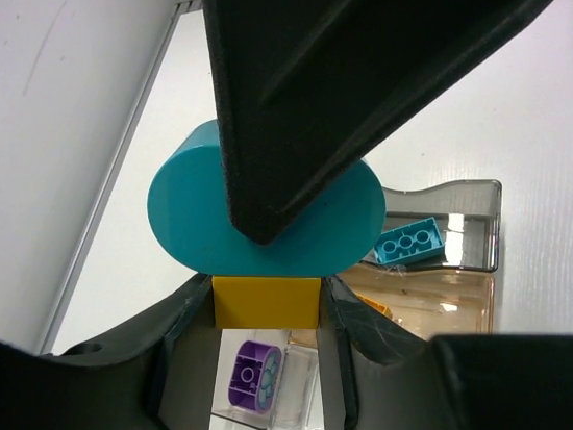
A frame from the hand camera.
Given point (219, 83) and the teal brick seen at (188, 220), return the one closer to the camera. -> Point (219, 83)
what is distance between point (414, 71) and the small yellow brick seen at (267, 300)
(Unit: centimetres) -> Roughly 7.5 cm
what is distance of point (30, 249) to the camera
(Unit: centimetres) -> Roughly 58.4 cm
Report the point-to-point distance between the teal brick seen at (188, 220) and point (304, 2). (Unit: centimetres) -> Roughly 5.9 cm
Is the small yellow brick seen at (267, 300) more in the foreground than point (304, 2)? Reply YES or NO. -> NO
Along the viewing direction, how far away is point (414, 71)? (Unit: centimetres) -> Roughly 8.0 cm
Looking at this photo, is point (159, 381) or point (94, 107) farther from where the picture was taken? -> Point (94, 107)
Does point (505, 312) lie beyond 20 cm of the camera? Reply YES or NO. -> YES
